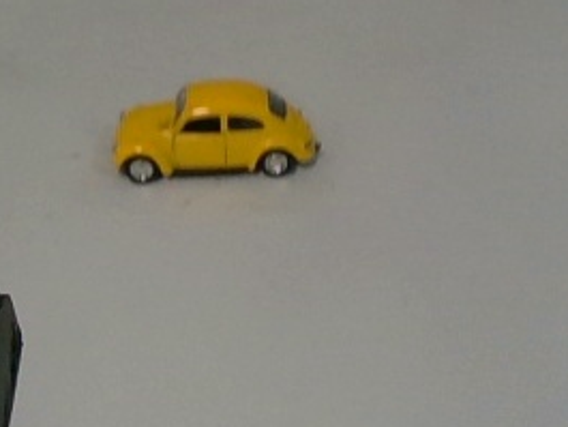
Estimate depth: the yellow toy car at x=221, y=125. 45.8 centimeters.
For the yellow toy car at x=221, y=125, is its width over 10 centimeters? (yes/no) No.
